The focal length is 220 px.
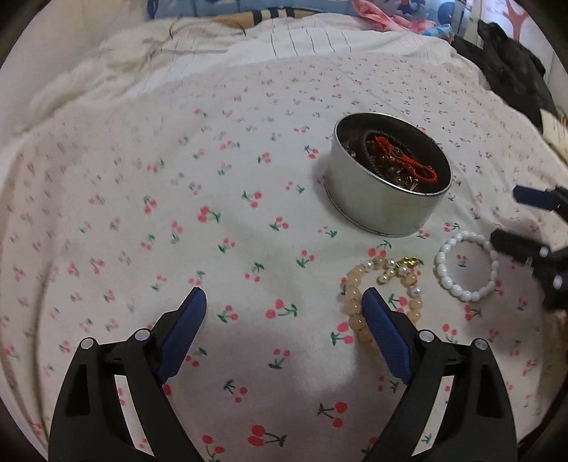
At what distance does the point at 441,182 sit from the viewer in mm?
127

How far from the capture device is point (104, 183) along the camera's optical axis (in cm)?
17.4

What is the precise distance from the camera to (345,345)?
0.10 m

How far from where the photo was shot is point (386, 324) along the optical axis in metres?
0.08

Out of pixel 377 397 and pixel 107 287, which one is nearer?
pixel 377 397

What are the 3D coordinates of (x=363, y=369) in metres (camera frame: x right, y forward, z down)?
(0.043, 0.093, 0.072)

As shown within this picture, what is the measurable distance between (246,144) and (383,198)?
135 mm

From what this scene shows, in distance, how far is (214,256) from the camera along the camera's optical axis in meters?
0.14

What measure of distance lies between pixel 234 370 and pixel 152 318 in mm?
67

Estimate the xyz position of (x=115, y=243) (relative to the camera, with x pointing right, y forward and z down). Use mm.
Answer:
(-145, 150, 11)

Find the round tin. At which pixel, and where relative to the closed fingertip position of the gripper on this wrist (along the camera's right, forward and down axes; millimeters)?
(380, 210), offset (63, 0, -49)

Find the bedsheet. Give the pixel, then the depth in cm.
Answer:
[249, 199], 16.1 cm

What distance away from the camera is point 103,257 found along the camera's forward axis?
5.63 inches

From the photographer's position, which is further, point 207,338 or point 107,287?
point 107,287

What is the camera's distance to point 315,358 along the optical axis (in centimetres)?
10.0

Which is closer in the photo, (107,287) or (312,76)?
(107,287)

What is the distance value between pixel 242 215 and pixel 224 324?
0.08m

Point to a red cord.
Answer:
(408, 160)

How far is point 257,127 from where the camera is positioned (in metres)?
0.21

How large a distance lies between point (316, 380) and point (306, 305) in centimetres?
4.5
